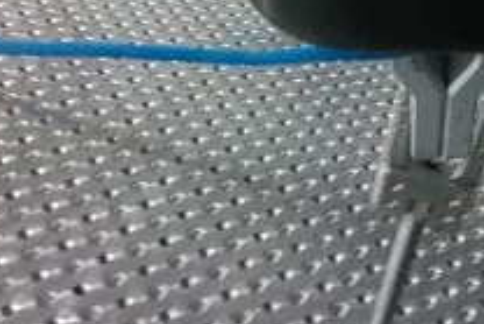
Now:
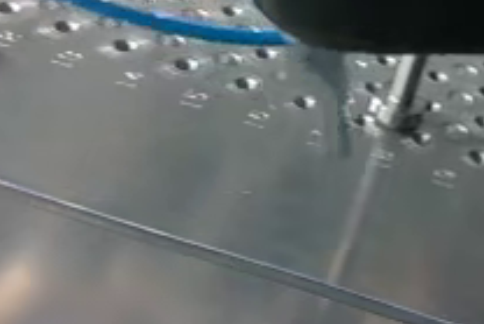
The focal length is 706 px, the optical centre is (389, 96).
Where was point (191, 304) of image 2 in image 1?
out of view
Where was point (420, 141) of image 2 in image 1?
out of view
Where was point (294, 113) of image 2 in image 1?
out of view
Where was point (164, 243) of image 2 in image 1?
out of view
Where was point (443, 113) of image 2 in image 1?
out of view
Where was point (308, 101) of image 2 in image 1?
out of view
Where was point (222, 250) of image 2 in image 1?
out of view
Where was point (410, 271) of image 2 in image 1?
out of view
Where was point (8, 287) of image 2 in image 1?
out of view
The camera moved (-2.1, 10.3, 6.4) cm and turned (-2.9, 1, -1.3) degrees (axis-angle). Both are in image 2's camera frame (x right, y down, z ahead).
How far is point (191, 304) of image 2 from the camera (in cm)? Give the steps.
In image 1: out of view, so can't triangulate
Depth ~ 15.7 cm
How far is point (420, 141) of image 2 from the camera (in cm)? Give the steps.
In image 1: out of view, so can't triangulate
Depth ~ 22.6 cm
